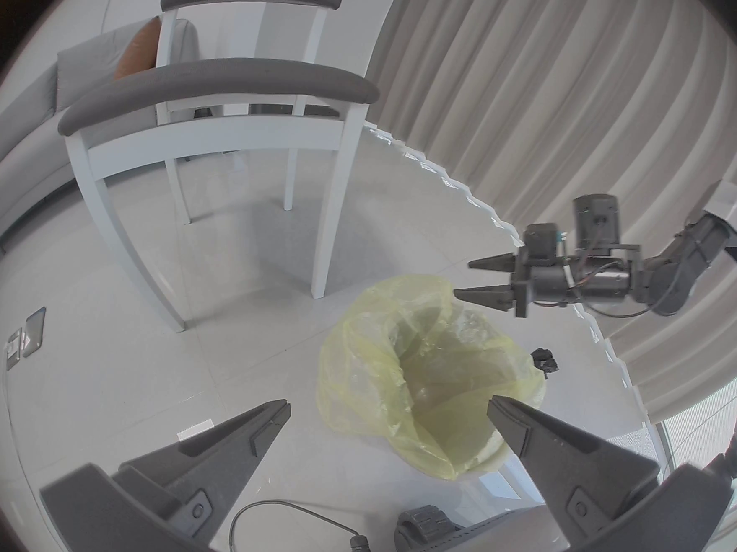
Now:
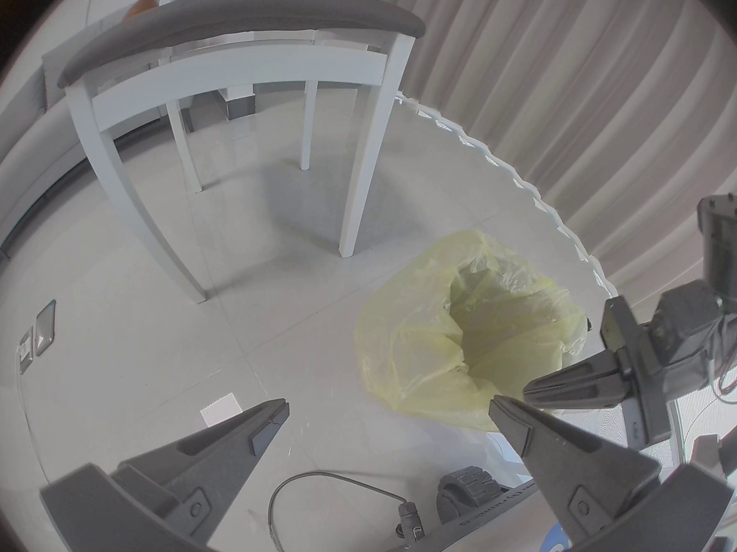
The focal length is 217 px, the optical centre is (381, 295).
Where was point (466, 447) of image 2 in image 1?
[428, 485]
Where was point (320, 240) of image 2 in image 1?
[295, 281]
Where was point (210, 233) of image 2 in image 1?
[194, 266]
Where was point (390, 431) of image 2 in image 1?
[349, 467]
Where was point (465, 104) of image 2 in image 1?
[449, 146]
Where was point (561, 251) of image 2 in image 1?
hidden
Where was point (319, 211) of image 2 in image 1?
[297, 252]
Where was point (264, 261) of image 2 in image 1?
[241, 297]
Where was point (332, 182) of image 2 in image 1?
[313, 224]
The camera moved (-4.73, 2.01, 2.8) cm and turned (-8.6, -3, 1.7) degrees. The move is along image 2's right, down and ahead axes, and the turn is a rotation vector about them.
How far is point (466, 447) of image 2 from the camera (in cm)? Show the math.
In image 1: (428, 485)
Lens distortion: too large to triangulate
Estimated depth: about 36.7 cm
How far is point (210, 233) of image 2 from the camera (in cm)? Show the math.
In image 1: (194, 266)
Lens distortion: too large to triangulate
Estimated depth: about 42.8 cm
